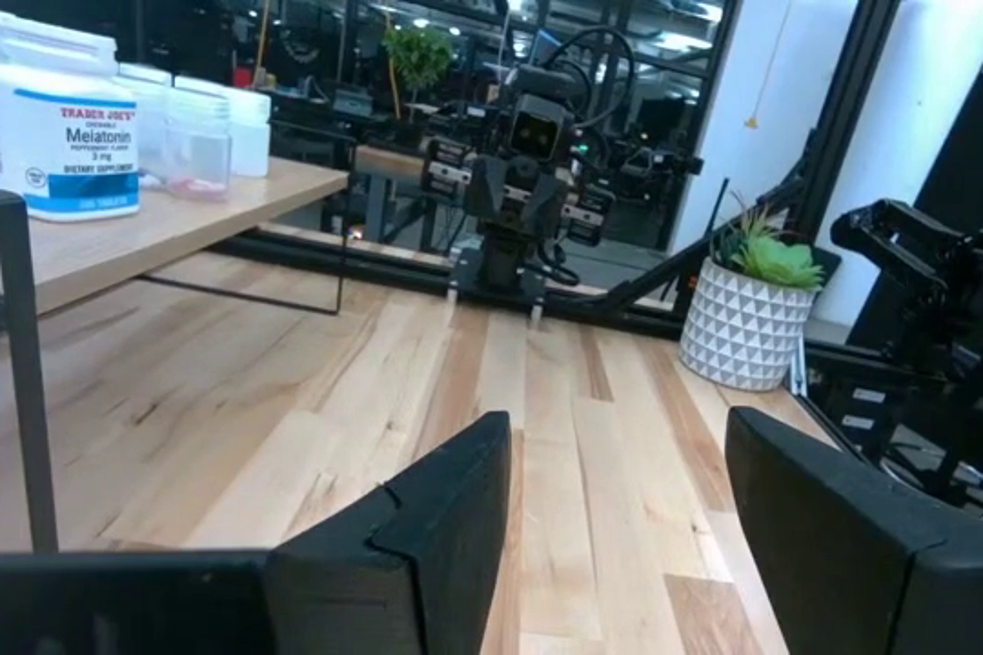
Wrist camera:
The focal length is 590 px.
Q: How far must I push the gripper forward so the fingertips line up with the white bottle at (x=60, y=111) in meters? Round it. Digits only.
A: 0.17
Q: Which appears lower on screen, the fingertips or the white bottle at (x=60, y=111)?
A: the fingertips
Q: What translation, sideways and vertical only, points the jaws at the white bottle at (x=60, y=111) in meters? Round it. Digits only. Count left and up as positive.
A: 0.23, 0.06
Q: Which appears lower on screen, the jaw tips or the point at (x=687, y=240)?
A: the jaw tips
